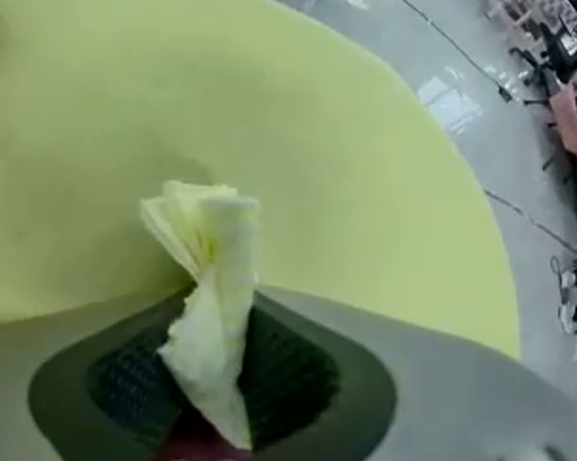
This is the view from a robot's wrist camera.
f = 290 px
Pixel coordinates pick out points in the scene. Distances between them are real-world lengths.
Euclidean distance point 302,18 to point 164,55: 118 mm
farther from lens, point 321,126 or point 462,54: point 462,54
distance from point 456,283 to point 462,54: 2245 mm
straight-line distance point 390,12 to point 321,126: 1910 mm
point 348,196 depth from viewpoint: 175 mm
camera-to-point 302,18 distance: 183 mm
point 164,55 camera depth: 134 mm
